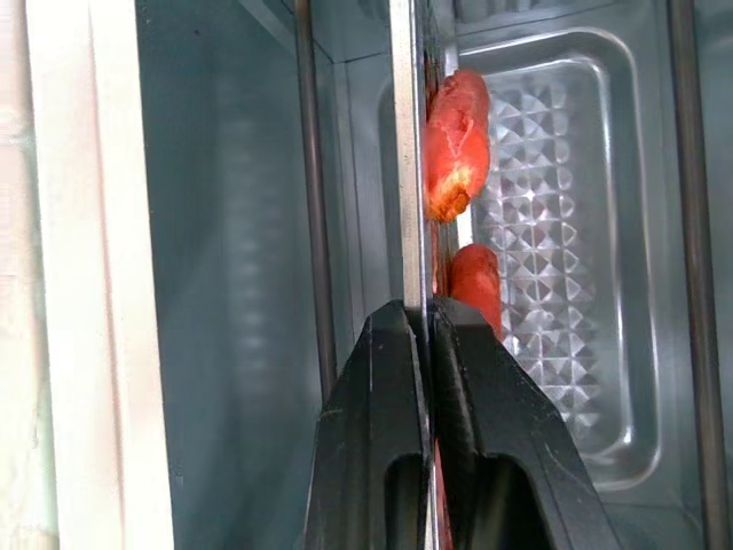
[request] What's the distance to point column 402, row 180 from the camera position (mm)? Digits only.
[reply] 88
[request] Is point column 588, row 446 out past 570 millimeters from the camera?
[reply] No
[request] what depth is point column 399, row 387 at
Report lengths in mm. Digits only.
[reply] 65
